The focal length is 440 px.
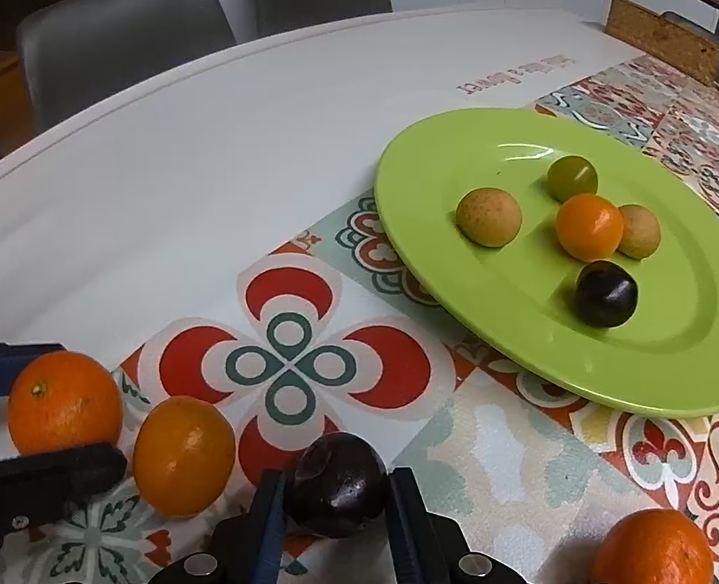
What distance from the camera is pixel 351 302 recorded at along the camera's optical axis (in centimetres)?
17.5

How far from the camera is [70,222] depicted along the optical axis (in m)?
0.217

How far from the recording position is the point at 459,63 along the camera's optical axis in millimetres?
397

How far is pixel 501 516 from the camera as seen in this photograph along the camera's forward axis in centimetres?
11.9

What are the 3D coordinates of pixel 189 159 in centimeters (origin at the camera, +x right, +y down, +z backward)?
(-10.3, -8.6, -25.5)

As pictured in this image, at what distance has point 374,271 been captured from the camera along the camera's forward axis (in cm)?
18.7

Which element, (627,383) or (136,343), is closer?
(627,383)

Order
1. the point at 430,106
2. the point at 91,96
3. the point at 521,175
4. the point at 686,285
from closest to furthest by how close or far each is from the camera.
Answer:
the point at 686,285, the point at 521,175, the point at 430,106, the point at 91,96

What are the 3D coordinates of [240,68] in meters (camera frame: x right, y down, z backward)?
(-0.108, -0.218, -0.377)

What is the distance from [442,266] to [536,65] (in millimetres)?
398

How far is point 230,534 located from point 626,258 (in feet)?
0.694

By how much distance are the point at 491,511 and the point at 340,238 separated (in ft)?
0.430

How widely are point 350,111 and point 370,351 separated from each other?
205mm

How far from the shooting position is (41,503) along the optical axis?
0.080 meters

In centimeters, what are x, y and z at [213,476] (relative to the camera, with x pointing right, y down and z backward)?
(-4.0, 4.9, -10.9)

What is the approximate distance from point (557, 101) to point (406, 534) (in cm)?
39.0

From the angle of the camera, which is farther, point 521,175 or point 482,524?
point 521,175

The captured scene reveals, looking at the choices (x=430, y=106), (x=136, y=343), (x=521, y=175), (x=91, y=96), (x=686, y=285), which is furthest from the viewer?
(x=91, y=96)

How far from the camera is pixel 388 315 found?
17.1cm

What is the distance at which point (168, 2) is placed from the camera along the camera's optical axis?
62.2 centimetres

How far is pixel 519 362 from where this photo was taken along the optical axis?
0.135m

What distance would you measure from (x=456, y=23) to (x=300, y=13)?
0.484m
